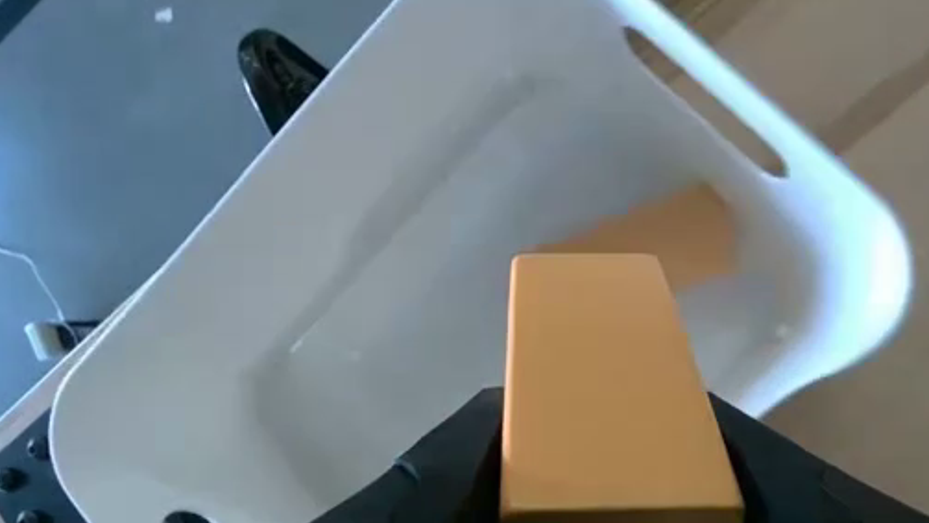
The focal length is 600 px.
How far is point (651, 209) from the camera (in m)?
0.203
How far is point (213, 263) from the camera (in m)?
0.179
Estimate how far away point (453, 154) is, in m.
0.225
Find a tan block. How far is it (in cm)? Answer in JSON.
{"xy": [623, 507], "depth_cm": 7.4}
